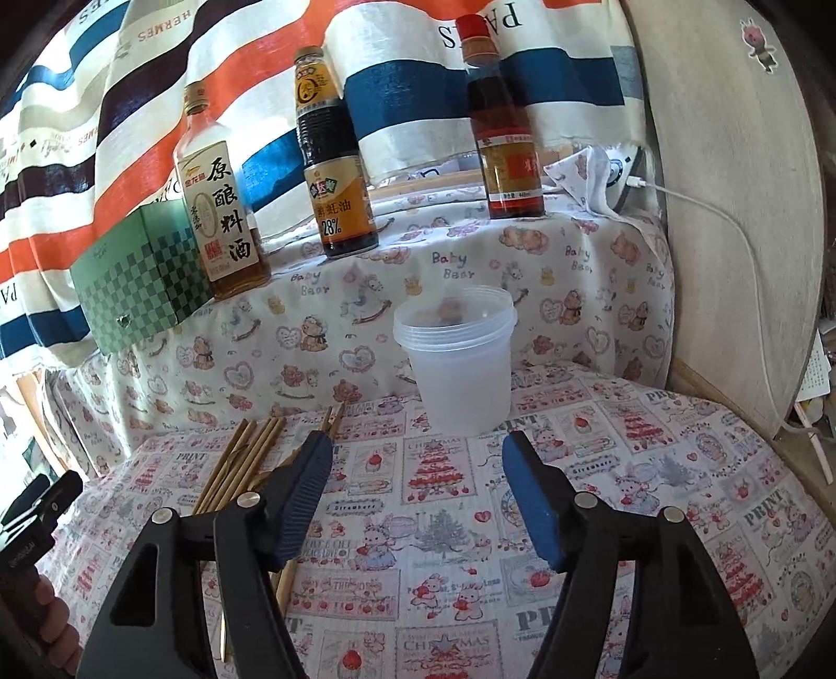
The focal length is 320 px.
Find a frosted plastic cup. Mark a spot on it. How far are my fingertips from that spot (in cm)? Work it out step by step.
Where the fingertips would meet: at (420, 440), depth ≈ 12.9 cm
Frosted plastic cup: at (454, 338), depth ≈ 20.8 cm
Ahead = object depth − fingertip depth = 20.8 − 12.9 = 7.9 cm
Right of the fingertips ≈ 2.2 cm
Down from the fingertips ≈ -4.6 cm
Distance = √(ahead² + right² + down²) = √(7.9² + 2.2² + (-4.6)²) = 9.4 cm
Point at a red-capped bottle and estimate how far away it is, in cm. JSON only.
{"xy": [500, 123], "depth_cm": 25.4}
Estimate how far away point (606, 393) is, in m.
0.271
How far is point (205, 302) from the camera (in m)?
0.311
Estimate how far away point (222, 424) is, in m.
0.342
